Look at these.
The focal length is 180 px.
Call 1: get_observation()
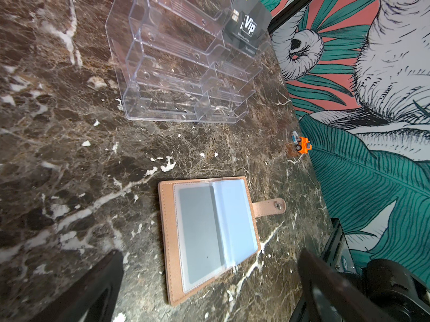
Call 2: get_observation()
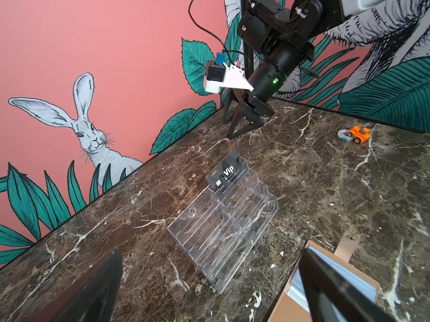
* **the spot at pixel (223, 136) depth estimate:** 61.6 cm
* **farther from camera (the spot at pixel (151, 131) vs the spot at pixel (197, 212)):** The spot at pixel (151, 131)
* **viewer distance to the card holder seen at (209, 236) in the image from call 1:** 20.5 cm
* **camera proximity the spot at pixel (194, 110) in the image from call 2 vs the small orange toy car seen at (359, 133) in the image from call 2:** The small orange toy car seen at (359, 133) in the image from call 2
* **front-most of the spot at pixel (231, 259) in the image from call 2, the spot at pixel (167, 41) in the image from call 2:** The spot at pixel (231, 259) in the image from call 2
